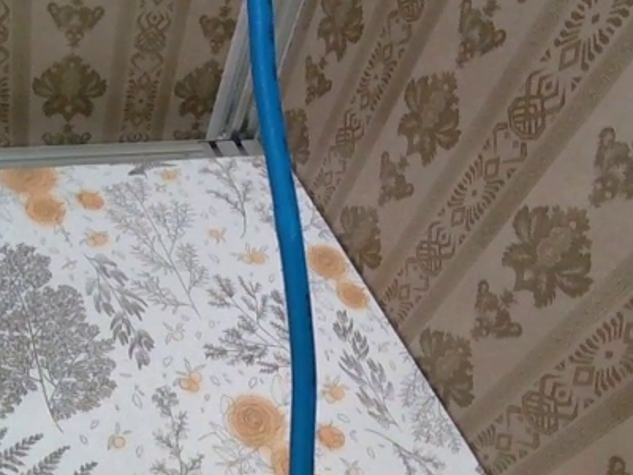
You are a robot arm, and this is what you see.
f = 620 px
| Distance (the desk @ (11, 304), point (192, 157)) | 10.2 in. |
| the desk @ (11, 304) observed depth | 16.6 in. |
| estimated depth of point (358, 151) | 21.9 in. |
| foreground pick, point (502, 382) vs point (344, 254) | Point (502, 382). |
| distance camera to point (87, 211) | 19.9 in. |
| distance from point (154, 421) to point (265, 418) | 3.0 in. |
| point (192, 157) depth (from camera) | 24.7 in. |
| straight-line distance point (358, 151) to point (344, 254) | 3.7 in. |
